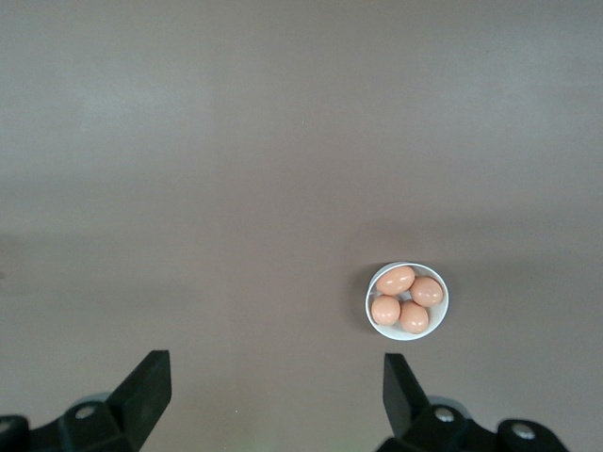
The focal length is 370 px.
- the top egg located at (397,282)_width: 4 centimetres
- the small white bowl width estimate: 12 centimetres
- the top egg located at (397,282) maximum length: 6 centimetres
- the small white bowl depth (from camera): 53 centimetres
